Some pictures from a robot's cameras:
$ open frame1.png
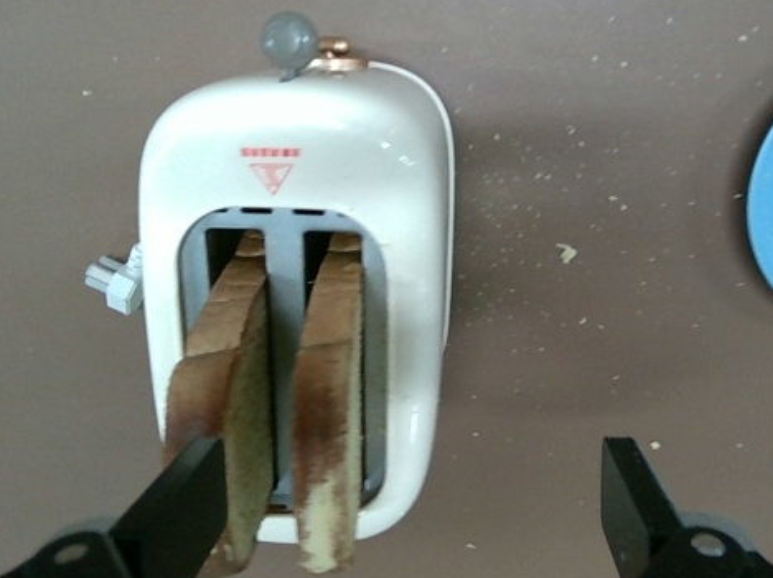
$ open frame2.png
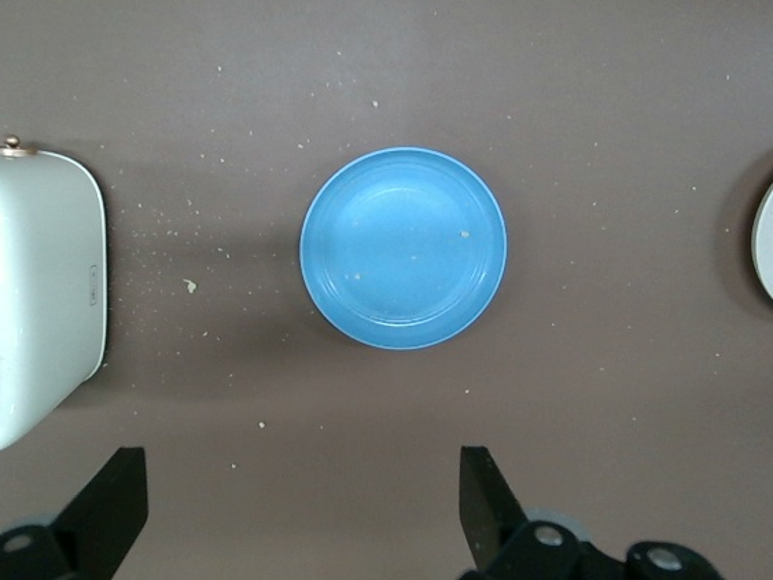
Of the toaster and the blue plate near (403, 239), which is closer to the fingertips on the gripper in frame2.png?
the toaster
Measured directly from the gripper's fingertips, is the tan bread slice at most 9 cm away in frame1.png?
yes
